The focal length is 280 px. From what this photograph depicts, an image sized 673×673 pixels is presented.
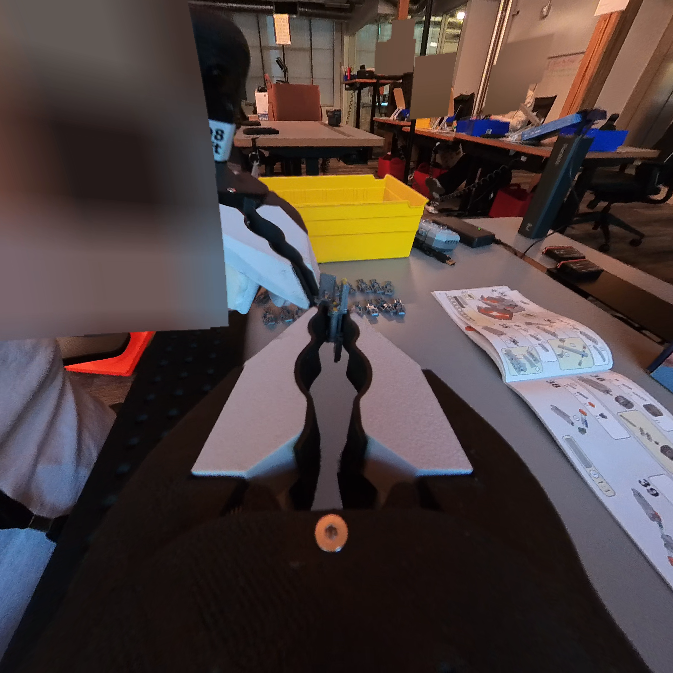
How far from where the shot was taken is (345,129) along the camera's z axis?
1.862m

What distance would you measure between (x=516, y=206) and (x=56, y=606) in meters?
3.378

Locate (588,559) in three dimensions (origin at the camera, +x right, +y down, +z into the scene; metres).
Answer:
(0.163, 0.144, 0.182)

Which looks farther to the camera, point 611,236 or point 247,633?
point 611,236

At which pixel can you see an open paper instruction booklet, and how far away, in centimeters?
(568, 393), 27.7 centimeters

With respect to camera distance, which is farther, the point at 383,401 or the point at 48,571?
the point at 48,571

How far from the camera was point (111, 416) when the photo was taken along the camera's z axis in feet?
1.008

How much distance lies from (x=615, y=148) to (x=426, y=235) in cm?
220.0

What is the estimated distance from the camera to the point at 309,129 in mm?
1723

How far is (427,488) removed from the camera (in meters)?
0.061

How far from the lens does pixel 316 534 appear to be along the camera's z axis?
0.166 ft

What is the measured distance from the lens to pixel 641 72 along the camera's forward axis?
13.995ft

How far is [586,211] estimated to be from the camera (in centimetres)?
256.3

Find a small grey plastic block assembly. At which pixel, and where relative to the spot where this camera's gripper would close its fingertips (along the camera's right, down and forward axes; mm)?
(337, 320), offset (2, 6, -22)

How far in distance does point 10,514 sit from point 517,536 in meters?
0.290

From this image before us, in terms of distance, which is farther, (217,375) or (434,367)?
(434,367)

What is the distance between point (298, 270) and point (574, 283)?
1.687ft

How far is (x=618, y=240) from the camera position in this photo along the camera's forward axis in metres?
2.529

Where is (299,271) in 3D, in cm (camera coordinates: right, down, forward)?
(-2.1, -3.7, 16.0)
